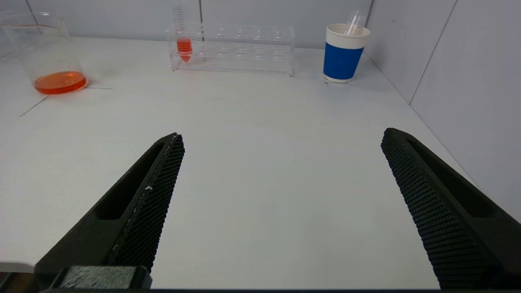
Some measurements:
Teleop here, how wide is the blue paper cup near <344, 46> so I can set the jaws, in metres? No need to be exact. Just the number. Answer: 0.06
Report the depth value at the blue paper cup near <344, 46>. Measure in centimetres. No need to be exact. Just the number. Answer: 45
